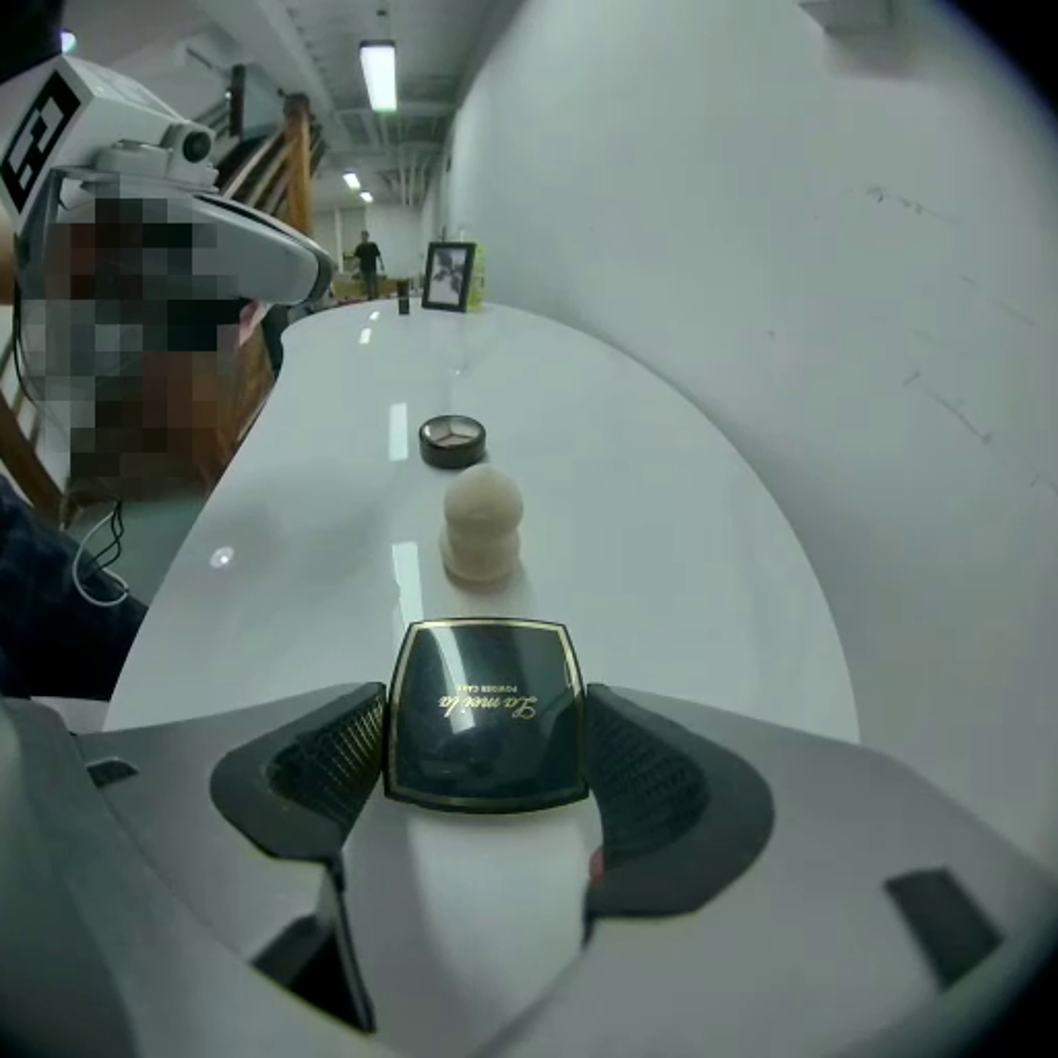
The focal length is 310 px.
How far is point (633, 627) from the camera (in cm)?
14.8
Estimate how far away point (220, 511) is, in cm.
17.8
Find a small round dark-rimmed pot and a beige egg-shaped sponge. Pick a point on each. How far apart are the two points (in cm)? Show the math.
Small round dark-rimmed pot: at (453, 439), depth ≈ 21.8 cm
Beige egg-shaped sponge: at (480, 521), depth ≈ 13.1 cm
Difference across the image ≈ 6.8 cm
Depth difference = 21.8 - 13.1 = 8.7 cm
Total distance = √(difference across the image² + depth difference²) = √(6.8² + 8.7²) = 11.0 cm
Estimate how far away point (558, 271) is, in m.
0.657
